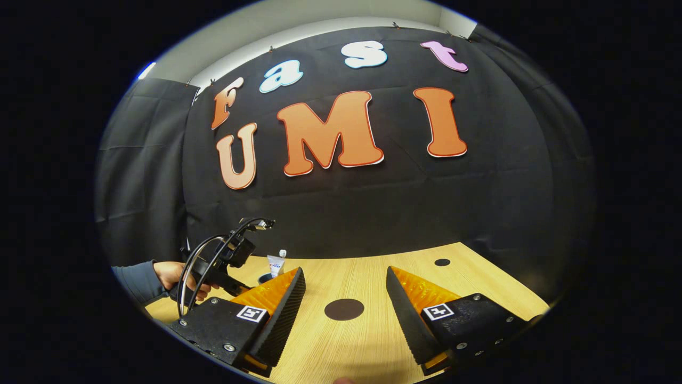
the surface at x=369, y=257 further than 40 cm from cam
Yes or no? yes
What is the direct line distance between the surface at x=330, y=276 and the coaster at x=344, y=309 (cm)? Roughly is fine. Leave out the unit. 19
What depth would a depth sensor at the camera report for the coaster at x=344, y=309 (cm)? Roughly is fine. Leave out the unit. 32
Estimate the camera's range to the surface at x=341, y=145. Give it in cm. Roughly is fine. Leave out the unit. 56
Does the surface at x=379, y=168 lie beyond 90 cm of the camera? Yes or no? no
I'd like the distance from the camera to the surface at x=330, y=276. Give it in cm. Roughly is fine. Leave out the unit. 51
